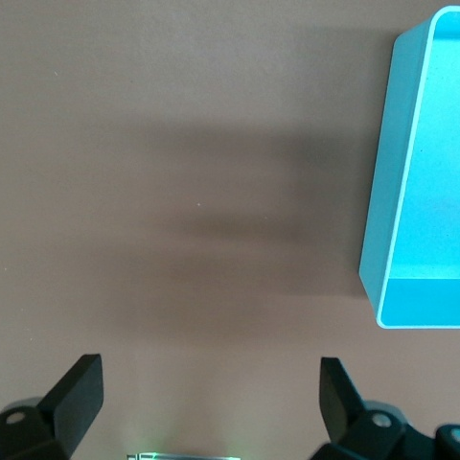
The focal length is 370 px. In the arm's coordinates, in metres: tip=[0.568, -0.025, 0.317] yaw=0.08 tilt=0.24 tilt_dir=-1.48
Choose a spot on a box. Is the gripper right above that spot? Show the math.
Box: pixel (452, 259)
Spot straight below the gripper: (226, 191)
Offset right in the image ≈ 0.301 m
Offset up in the image ≈ -0.096 m
Image right, in the arm's axes = (cos(yaw), sin(yaw)) = (cos(0.08), sin(0.08)) = (0.997, 0.080)
Image up, in the arm's axes = (-sin(yaw), cos(yaw)) = (-0.080, 0.997)
Move = offset right × image right + offset up × image up = 0.301 × (0.997, 0.080) + (-0.096) × (-0.080, 0.997) = (0.308, -0.072) m
Goal = tip + move = (0.568, -0.025) + (0.308, -0.072) = (0.876, -0.097) m
Distance to move = √(0.308² + (-0.072)²) = 0.316 m
Lined up (within 0.02 m)? 0.316 ≥ 0.02, so no
